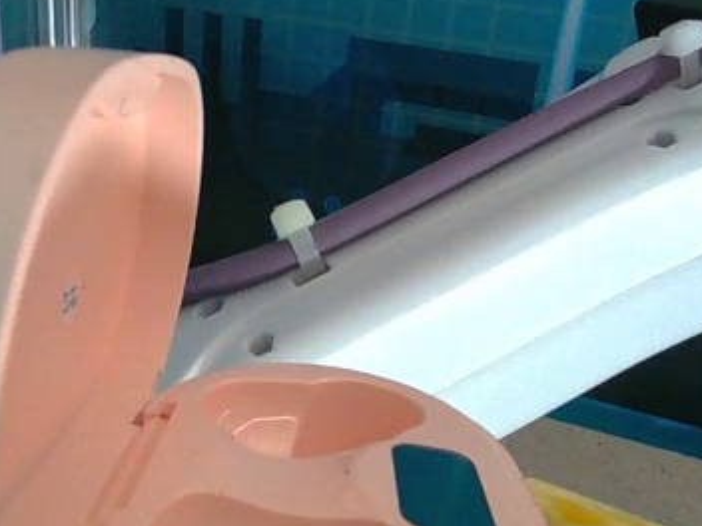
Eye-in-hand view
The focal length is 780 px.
### the depth at the surface at (529, 329)? In centimeters, please. Format: JSON
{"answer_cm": 15.8}

### Estimate the distance that separates the surface at (142, 40) and the surface at (64, 34). In centimeters, please. Format: JSON
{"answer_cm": 8.1}

### Tell me the distance from the viewpoint to the surface at (142, 40). In centimeters, please. Format: JSON
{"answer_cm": 77.5}

### Verify: the surface at (64, 34) has smaller depth from the camera than the surface at (619, 523). Format: JSON
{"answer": false}

